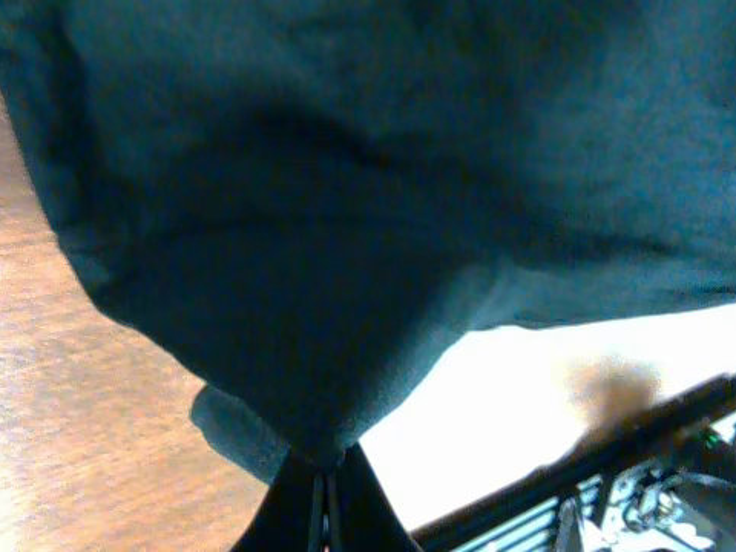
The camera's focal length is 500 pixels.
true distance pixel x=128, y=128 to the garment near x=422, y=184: 121 millimeters
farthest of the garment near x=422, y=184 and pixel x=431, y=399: pixel x=431, y=399
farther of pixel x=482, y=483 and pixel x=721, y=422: pixel x=721, y=422
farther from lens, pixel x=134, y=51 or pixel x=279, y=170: pixel x=279, y=170
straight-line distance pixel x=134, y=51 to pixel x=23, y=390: 131 millimeters
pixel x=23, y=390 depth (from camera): 179 millimeters
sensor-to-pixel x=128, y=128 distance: 163 millimeters
